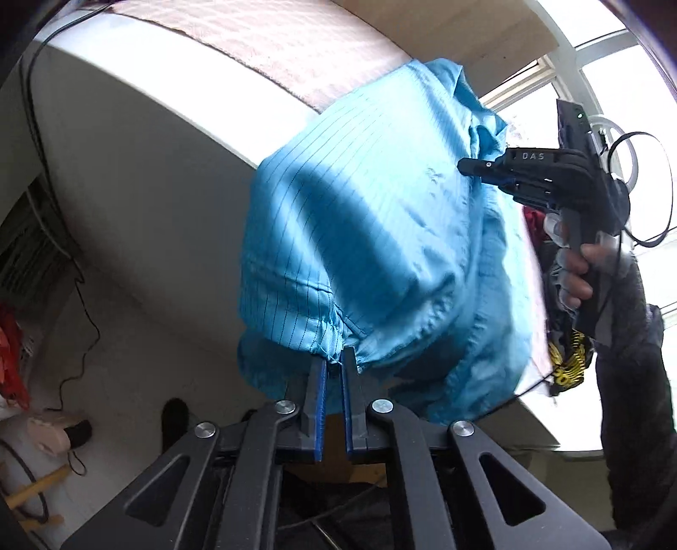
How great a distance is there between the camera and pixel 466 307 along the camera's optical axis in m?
0.172

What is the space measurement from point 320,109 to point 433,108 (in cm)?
16.8

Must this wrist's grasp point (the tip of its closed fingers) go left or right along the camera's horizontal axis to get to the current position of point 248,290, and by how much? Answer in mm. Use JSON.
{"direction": "left", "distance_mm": 39}

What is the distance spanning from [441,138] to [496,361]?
219 millimetres

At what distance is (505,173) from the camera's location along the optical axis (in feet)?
0.642

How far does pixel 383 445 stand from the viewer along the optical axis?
6.2 cm

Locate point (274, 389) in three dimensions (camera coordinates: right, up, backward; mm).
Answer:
(-35, -58, -134)

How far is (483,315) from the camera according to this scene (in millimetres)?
179

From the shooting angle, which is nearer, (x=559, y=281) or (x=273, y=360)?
(x=273, y=360)

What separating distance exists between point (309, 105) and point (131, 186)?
16.1 cm

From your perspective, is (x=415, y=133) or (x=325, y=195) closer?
(x=325, y=195)

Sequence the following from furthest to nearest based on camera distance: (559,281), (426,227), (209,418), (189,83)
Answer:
(209,418) → (559,281) → (426,227) → (189,83)

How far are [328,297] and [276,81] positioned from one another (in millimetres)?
155

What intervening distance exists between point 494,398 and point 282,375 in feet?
0.579

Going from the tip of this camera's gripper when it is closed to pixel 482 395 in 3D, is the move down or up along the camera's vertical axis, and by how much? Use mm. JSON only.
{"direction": "down", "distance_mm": 55}

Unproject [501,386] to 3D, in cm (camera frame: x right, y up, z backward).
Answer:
(13.7, -8.4, -17.4)

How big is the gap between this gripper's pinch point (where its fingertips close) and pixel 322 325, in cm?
2.7

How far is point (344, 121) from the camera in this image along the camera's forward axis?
0.463 ft

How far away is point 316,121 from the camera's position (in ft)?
0.420

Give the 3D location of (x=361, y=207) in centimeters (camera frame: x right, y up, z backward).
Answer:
(1.2, 3.7, -12.1)

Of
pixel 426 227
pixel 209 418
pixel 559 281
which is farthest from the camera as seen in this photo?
pixel 209 418

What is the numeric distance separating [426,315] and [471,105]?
1.793 feet

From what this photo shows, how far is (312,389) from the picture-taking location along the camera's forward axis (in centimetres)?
8.4

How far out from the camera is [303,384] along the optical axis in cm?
8.9

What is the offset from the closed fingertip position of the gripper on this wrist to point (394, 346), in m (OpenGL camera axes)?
(0.032, 0.000, -0.009)

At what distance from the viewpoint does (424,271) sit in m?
0.147
